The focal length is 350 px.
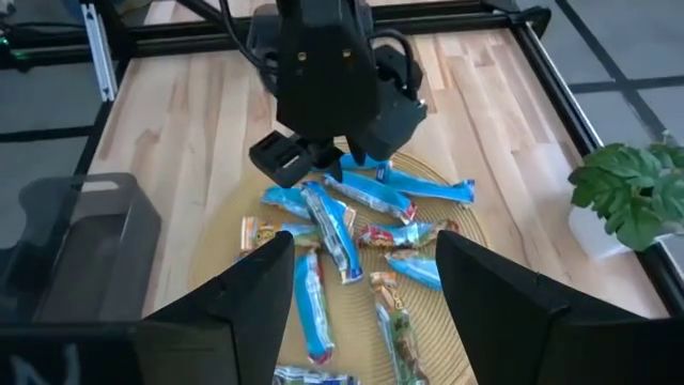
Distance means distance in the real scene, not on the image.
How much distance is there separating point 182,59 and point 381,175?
0.447m

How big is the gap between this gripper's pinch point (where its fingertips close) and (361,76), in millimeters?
123

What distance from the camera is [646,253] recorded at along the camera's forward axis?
0.406 meters

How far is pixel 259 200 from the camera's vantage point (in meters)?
0.471

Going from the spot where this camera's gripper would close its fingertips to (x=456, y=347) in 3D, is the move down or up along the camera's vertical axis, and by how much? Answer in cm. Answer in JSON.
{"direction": "down", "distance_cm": 14.8}

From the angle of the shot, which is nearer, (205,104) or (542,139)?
(542,139)

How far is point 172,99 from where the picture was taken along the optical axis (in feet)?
1.919

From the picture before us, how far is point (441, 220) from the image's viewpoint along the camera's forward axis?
41.3 centimetres

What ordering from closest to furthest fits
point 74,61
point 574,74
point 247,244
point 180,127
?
point 247,244 < point 180,127 < point 74,61 < point 574,74

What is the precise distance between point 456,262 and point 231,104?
21.65 inches

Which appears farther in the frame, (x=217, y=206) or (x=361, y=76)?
(x=217, y=206)

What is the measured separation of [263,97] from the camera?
579mm

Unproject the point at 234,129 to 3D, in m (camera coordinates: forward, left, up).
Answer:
(0.544, 0.164, 0.093)

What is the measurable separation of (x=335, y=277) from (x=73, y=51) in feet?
2.174

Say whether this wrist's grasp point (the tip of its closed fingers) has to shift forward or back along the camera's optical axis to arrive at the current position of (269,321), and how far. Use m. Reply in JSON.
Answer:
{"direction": "back", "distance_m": 0.031}

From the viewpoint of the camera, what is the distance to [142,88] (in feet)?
1.980

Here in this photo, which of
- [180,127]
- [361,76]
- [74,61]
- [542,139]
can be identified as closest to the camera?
[361,76]

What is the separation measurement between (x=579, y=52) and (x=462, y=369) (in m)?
2.130

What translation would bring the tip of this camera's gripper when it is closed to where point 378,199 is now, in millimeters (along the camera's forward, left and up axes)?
(337, -40, 6)

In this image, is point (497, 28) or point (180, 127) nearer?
point (180, 127)

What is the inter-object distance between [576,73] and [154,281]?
2115mm

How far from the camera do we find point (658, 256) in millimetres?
399

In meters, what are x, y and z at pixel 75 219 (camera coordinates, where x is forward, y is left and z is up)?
(0.464, 0.356, -0.041)

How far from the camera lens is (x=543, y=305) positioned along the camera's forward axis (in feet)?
0.203

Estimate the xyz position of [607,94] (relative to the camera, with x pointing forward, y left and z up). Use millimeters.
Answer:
(1696, -1323, 466)

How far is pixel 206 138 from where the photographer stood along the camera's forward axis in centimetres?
53.8

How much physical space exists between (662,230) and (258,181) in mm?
449
